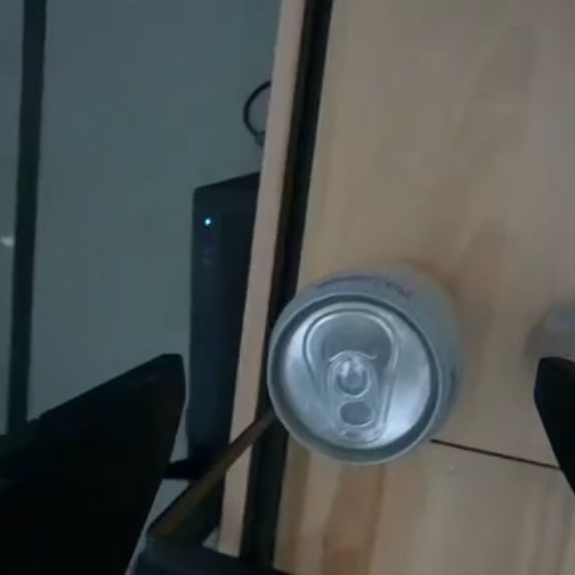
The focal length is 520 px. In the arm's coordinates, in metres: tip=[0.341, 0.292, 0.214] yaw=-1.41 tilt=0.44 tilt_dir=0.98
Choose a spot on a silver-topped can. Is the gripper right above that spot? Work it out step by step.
Silver-topped can: pixel (363, 371)
Where the gripper would land: (409, 346)
Offset right in the picture ~ -0.013 m
Offset up in the picture ~ -0.008 m
Picture right, in the arm's axes = (cos(yaw), sin(yaw)) = (cos(-1.41), sin(-1.41)) = (0.160, -0.987)
Picture up, in the arm's axes = (-sin(yaw), cos(yaw)) = (0.987, 0.160)
Move = offset right * picture right + offset up * picture up = -0.013 * (0.160, -0.987) + (-0.008) * (0.987, 0.160) = (-0.010, 0.012) m
New position = tip + move = (0.341, 0.292) + (-0.010, 0.012) = (0.331, 0.304) m
Length of the move = sqrt((-0.010)**2 + 0.012**2) = 0.016 m
Lined up (within 0.02 m)? 0.016 < 0.02, so yes
